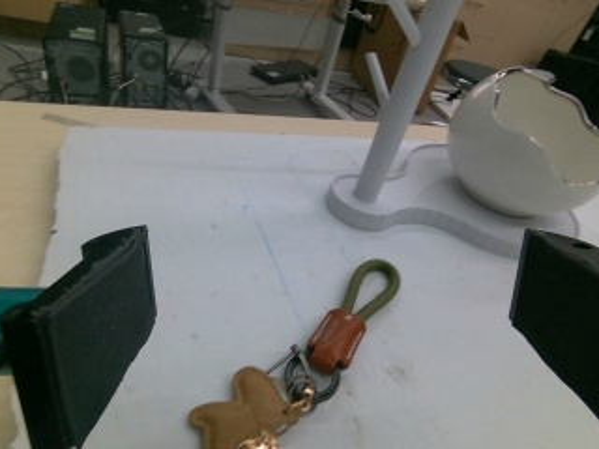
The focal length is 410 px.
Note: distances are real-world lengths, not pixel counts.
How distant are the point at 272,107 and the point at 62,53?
97.9cm

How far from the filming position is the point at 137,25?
1.51 metres

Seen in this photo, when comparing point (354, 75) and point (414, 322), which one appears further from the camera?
point (354, 75)

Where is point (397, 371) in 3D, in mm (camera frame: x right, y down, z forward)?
(54, 81, 224)

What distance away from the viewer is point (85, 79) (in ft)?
4.29

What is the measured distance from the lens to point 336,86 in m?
2.49

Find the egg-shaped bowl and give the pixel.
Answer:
[534,141]

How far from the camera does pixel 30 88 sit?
1659 mm

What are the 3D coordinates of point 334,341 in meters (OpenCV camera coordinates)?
(0.018, 0.061, 0.213)

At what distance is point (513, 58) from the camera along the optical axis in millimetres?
2827

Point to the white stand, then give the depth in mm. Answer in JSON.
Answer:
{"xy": [394, 122], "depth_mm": 284}

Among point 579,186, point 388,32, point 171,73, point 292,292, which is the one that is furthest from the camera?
point 388,32

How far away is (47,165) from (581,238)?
18.86 inches

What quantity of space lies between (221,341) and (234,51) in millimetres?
2527

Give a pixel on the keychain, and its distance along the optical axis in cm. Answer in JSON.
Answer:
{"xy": [307, 362], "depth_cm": 20.9}

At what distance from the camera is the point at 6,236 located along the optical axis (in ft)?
0.83

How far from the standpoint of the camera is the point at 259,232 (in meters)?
0.29

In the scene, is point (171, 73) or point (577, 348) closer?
point (577, 348)

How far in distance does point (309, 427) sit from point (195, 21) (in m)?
2.29

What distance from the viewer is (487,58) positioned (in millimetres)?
2792
